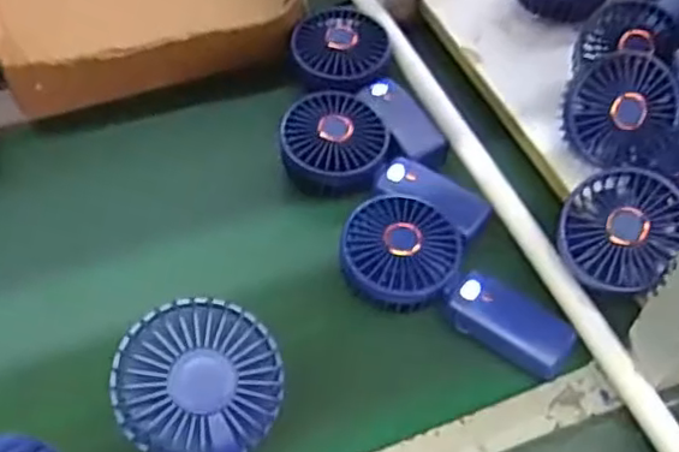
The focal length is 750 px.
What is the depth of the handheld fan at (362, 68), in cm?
65.1
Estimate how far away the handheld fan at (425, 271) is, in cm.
54.9
